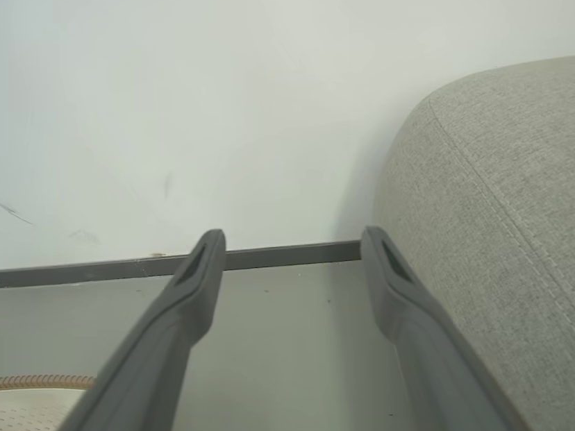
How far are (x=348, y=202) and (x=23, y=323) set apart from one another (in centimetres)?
57.3

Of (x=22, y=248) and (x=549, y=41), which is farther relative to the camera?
(x=22, y=248)

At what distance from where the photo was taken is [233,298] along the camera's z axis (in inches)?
21.56

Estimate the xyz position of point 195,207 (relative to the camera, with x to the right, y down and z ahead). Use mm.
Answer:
(-133, -12, 498)

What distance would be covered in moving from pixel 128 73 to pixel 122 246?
296 millimetres

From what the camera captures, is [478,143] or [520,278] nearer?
[520,278]

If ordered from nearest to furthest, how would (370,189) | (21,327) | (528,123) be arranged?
(528,123), (370,189), (21,327)

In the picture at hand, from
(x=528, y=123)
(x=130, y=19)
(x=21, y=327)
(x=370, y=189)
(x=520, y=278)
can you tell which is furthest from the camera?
(x=21, y=327)

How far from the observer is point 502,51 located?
1.160ft

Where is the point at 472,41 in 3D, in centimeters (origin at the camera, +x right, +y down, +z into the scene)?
(18.5, -17.4, 34.8)

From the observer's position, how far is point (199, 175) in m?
0.459

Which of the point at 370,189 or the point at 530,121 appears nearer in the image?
the point at 530,121

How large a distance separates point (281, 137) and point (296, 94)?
0.181ft

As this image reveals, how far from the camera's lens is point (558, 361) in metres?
0.141

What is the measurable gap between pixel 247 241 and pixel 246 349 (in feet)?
0.538

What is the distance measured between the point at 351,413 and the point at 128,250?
417 millimetres

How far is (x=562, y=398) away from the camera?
13.6 centimetres

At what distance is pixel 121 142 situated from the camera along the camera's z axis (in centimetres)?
42.4

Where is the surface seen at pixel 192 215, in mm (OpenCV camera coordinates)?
(-140, 0, 510)

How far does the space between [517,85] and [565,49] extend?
0.162 meters

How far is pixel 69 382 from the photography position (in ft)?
1.048

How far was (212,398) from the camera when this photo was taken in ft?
1.431

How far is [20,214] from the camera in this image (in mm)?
503
